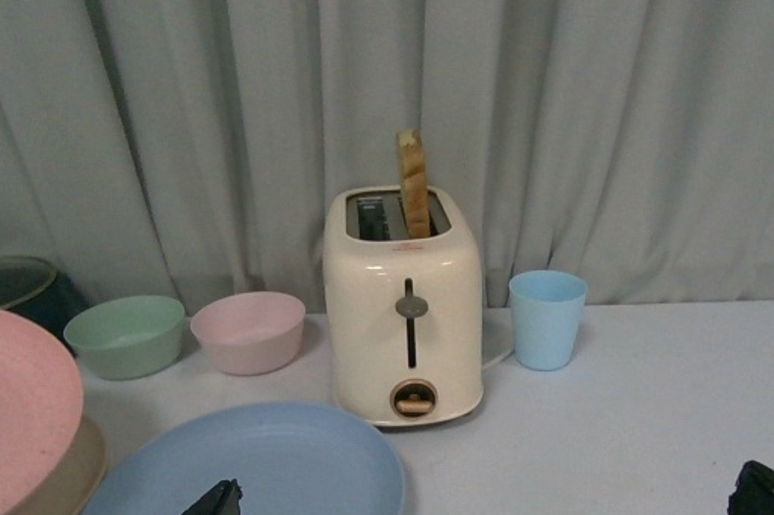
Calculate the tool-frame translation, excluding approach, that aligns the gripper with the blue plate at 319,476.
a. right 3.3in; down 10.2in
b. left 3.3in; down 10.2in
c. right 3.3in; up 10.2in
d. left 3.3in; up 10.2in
b
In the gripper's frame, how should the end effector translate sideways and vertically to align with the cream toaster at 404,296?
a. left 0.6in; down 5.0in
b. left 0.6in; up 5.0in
a
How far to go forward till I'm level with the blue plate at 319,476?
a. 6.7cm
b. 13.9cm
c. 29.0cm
c
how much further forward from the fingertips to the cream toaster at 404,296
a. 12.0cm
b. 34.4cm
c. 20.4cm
b
